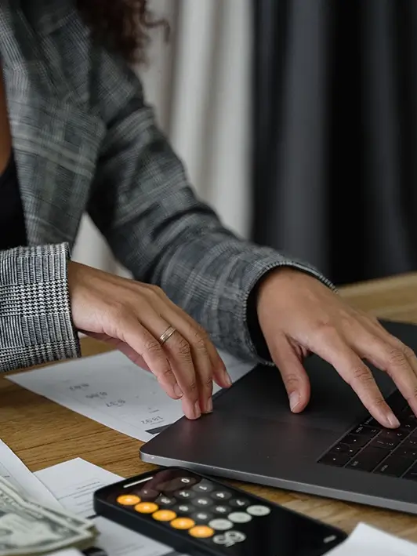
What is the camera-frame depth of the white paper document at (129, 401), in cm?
133.3
